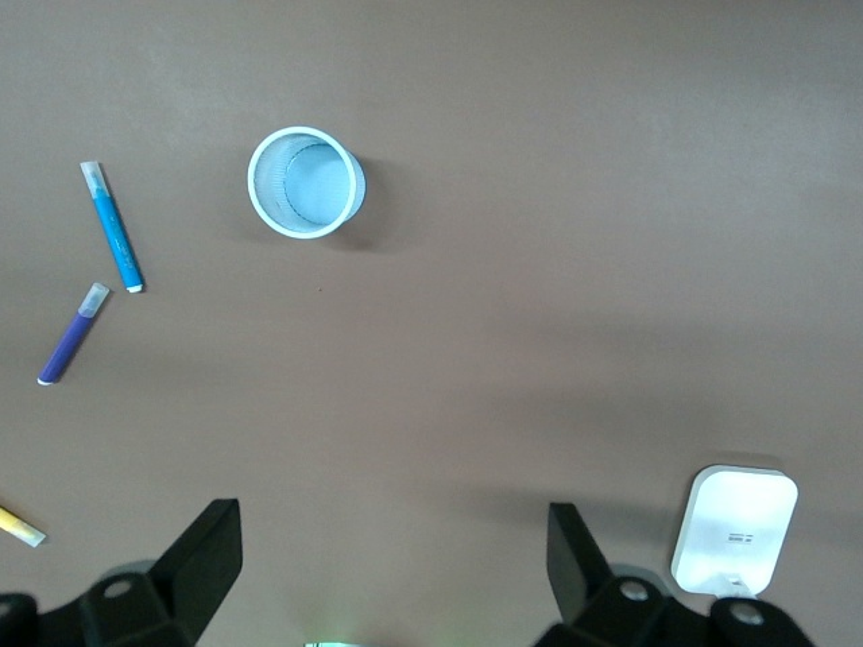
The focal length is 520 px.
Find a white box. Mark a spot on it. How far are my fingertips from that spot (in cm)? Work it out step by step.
Where the fingertips would meet: at (400, 515), depth ≈ 16.4 cm
White box: at (736, 531), depth ≈ 61.4 cm
Ahead = object depth - fingertip depth = 61.4 - 16.4 = 45.0 cm
Right of the fingertips ≈ 37.0 cm
Down from the fingertips ≈ 18.5 cm
Total distance = √(ahead² + right² + down²) = √(45.0² + 37.0² + 18.5²) = 61.1 cm
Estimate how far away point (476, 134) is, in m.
0.514
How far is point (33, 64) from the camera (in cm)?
49.3
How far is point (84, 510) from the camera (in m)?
0.611
